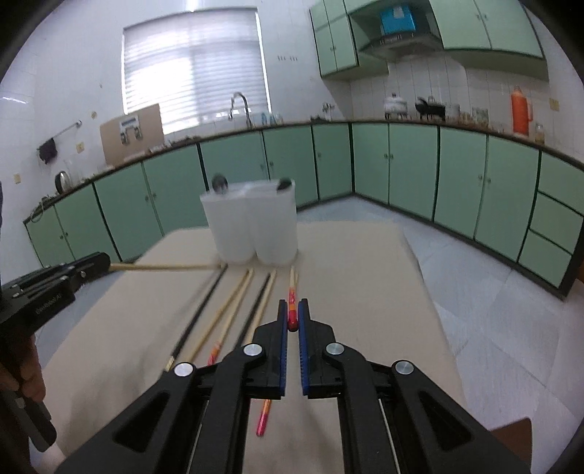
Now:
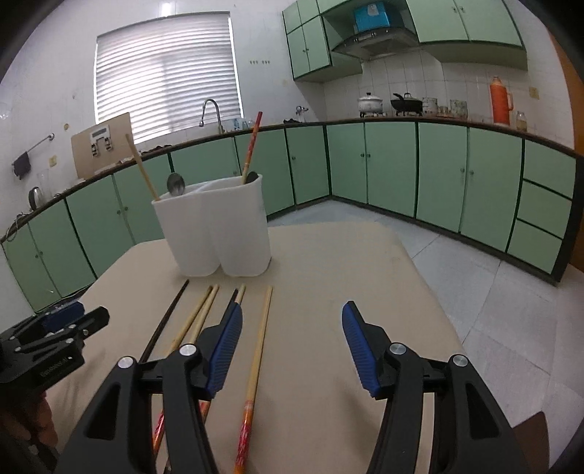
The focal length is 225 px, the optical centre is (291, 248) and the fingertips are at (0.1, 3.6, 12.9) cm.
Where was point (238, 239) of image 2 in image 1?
[273, 234]
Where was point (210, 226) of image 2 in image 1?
[251, 222]
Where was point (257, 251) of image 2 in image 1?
[288, 244]
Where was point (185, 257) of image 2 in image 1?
[226, 246]
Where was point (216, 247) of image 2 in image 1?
[253, 240]
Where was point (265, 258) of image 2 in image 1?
[293, 251]
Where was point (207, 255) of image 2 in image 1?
[245, 245]
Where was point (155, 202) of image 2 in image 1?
[203, 199]
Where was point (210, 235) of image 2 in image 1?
[249, 230]
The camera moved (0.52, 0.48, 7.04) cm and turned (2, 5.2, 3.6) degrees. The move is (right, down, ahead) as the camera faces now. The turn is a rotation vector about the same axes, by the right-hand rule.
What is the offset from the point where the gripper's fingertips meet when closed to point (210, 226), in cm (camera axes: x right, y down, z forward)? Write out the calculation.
Match in image 1: (251, 222)
Lens distortion: too large to triangulate
Depth ≈ 26.3 cm
Right of the camera ≈ -10.0 cm
Down from the camera ≈ -2.7 cm
From the fingertips = (right, down, depth) − fingertips = (-10.0, -2.7, 26.3) − (0.1, 3.6, 12.9) = (-10.1, -6.3, 13.4) cm
Is that point where the fingertips would close? no
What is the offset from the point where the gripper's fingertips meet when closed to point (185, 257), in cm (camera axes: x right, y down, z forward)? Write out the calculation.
Match in image 1: (226, 246)
Lens distortion: too large to triangulate
Depth ≈ 28.9 cm
Right of the camera ≈ -14.8 cm
Down from the camera ≈ 1.3 cm
From the fingertips = (right, down, depth) − fingertips = (-14.8, 1.3, 28.9) − (0.1, 3.6, 12.9) = (-14.9, -2.3, 16.0) cm
Is that point where the fingertips would close? no
